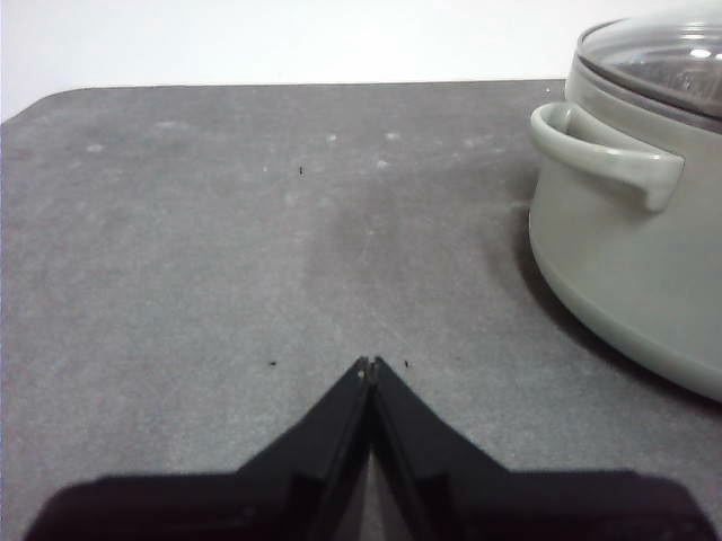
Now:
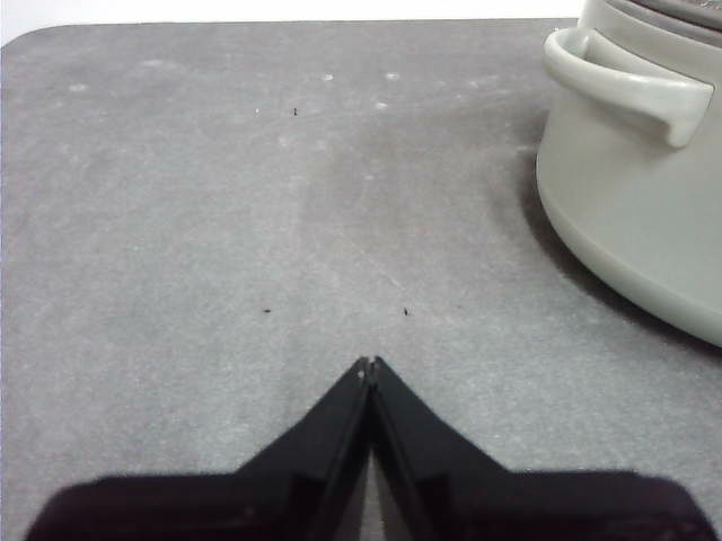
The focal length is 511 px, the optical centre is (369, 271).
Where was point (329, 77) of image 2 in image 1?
[333, 137]
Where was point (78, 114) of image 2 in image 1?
[95, 173]
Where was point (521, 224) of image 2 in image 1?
[516, 278]
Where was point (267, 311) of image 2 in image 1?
[273, 364]
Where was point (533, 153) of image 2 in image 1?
[526, 210]
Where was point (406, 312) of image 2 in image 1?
[407, 364]
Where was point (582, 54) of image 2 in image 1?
[565, 127]
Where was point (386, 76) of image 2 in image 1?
[387, 136]
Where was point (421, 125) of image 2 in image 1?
[420, 183]
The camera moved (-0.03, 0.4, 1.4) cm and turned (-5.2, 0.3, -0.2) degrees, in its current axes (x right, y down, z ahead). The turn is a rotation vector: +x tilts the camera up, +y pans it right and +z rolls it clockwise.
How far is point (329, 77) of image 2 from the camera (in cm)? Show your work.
In image 1: (333, 137)
Lens distortion: small
Without the rotation = (333, 137) rotated by (5.2, -0.3, 0.2) degrees = (330, 86)
Disparity in y = 86 - 77 = 9 px, too small to triangulate
Depth by eye ~ 51.5 cm
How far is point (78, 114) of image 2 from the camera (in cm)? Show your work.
In image 1: (95, 173)
Lens distortion: small
Without the rotation = (95, 173) rotated by (5.2, -0.3, 0.2) degrees = (86, 123)
Disparity in y = 123 - 114 = 9 px, too small to triangulate
Depth by eye ~ 44.3 cm
